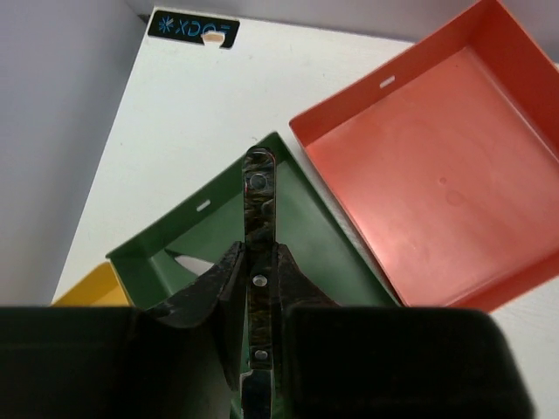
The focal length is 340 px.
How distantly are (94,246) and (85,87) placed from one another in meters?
0.184

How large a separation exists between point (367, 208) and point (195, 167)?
0.590 feet

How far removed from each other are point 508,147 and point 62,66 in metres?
0.443

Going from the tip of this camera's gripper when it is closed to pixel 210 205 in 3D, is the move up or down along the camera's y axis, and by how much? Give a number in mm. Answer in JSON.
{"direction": "up", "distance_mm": 24}

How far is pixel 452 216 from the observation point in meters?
0.296

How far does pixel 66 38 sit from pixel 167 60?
0.334 feet

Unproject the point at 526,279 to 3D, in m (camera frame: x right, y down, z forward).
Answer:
(0.188, 0.050, 0.251)

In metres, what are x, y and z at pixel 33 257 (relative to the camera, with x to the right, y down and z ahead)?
(-0.273, 0.050, 0.386)

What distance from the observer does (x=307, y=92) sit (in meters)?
0.345

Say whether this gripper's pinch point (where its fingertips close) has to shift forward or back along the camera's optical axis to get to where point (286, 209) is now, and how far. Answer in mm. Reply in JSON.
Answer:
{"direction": "forward", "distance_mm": 180}

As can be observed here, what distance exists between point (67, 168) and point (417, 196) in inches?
15.07

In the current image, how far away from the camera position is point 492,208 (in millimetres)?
290

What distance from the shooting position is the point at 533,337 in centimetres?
27.2

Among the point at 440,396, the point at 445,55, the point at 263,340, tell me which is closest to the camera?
the point at 440,396

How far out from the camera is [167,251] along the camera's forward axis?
35.3cm

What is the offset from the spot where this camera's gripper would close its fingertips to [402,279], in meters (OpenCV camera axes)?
(0.118, 0.042, 0.148)

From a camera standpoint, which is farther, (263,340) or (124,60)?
(124,60)

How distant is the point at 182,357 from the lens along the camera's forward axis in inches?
1.99

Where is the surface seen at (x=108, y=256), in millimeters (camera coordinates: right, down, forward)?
(-143, 38, 297)

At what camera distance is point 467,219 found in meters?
0.293

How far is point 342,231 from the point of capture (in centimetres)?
30.3

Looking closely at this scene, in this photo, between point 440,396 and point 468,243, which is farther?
point 468,243

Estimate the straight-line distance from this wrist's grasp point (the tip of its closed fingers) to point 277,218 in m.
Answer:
0.181

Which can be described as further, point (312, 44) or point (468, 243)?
point (312, 44)

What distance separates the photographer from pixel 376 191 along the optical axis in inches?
12.36

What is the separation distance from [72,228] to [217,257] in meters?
0.213

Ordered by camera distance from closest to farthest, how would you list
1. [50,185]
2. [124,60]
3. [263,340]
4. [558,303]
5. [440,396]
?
[440,396], [263,340], [558,303], [50,185], [124,60]
